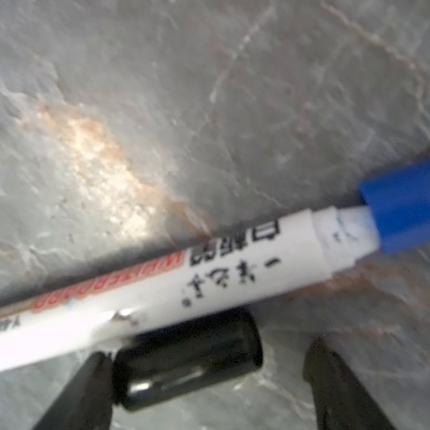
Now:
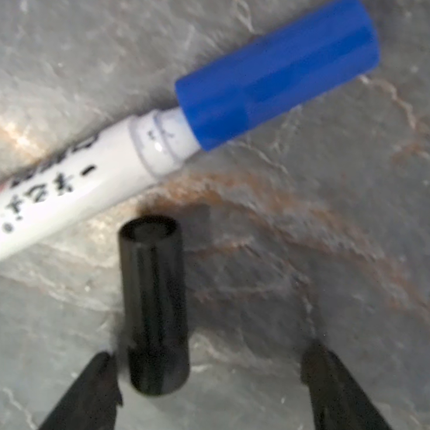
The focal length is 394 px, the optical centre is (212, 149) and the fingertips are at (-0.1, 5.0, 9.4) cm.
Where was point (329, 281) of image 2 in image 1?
out of view
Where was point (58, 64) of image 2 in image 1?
[236, 151]
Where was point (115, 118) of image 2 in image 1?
[286, 206]
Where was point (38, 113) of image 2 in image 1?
[209, 191]
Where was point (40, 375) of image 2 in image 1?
[167, 423]
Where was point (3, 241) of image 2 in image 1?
[179, 314]
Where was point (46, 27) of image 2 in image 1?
[230, 117]
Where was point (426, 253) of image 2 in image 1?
out of view
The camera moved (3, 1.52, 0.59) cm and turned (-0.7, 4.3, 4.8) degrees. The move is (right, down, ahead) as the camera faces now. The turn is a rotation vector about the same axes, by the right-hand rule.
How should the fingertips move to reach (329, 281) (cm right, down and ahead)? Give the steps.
In image 1: out of view, so can't triangulate
Depth by eye ≈ 9.0 cm
Right of the camera ≈ 2.6 cm
Down from the camera ≈ 2.8 cm
From the fingertips = (right, down, depth) - fingertips = (2.6, 2.8, 9.0) - (-0.1, 5.0, 9.4) = (2.7, -2.2, -0.4) cm
Between the fingers? no
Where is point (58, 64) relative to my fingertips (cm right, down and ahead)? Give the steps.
In image 1: (236, 151)
Lens distortion: small
Corrected for the turn = (236, 151) rotated by (0.7, -4.3, -4.8) degrees = (206, 145)
Disparity in x = 206 - 58 = 148 px
Pixels from centre = 206 - 212 = -6 px
Depth = (focal length × move right - pixels from centre × move ahead) / disparity = (394 × 3 - (-6) × 0.59) / 148 = (1182 - (-3.54)) / 148 = 1185.54 / 148 = 8.0 cm
Right of the camera = (x - centre x) × depth / focal length = (58 - 212) × 8.0 / 394 = -3.1 cm
Down from the camera = (y - centre y) × depth / focal length = (64 - 149) × 8.0 / 394 = -1.7 cm
From the fingertips = (right, down, depth) - fingertips = (-3.1, -1.7, 8.0) - (-0.1, 5.0, 9.4) = (-3.0, -6.7, -1.4) cm
Between the fingers? no
